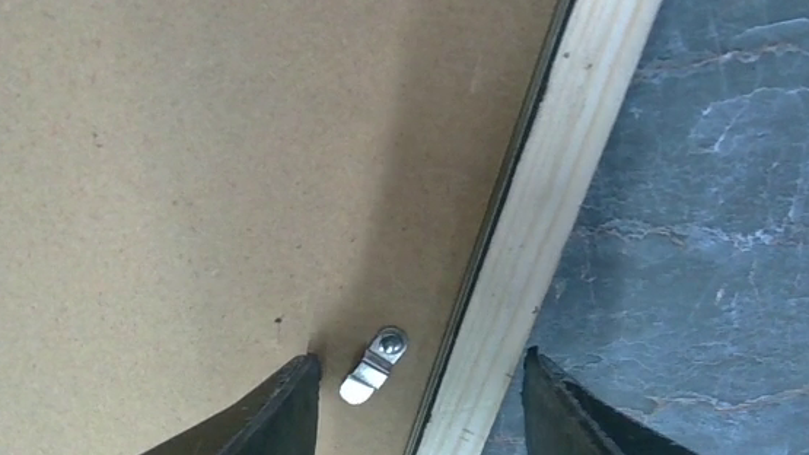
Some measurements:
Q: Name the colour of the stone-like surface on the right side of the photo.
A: Dark blue-grey
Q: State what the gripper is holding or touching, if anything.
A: Nothing clearly gripped; fingers are open
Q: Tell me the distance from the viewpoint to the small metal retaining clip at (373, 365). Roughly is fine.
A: Around 154 mm
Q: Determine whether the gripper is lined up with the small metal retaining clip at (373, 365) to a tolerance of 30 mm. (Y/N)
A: Y
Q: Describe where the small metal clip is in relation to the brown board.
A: The small metal clip is on the brown board, near its edge by the wooden strip.
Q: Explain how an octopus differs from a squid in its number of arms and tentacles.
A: An octopus has eight arms and no tentacles, while a squid typically has eight arms plus two longer tentacles.
